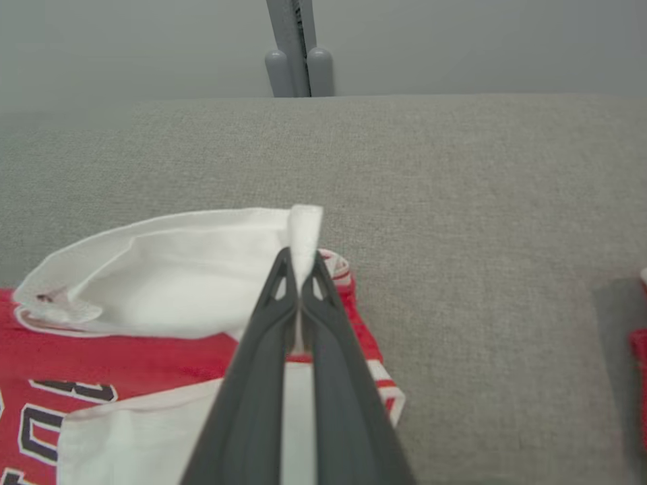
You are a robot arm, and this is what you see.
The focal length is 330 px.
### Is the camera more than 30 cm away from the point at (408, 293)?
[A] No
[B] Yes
A

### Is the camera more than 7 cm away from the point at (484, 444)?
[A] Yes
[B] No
A

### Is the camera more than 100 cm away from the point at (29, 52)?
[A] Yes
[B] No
B

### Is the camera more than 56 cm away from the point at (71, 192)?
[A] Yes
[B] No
B

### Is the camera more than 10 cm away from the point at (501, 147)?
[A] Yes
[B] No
A

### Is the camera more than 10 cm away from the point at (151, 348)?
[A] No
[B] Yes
B

